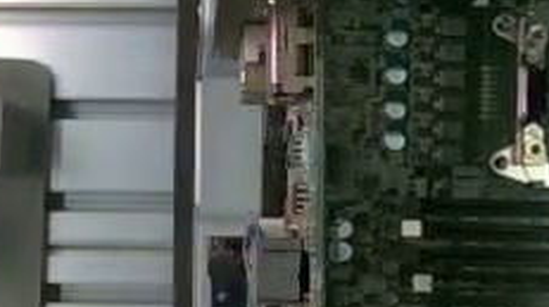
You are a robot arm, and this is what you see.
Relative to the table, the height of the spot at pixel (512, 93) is 0.7 in.
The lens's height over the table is 15.9 in.
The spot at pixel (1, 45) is 0.0 in above the table.
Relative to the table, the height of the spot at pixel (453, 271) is 0.7 in.
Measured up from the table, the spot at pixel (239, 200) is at 6.6 in.
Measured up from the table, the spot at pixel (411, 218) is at 0.8 in.
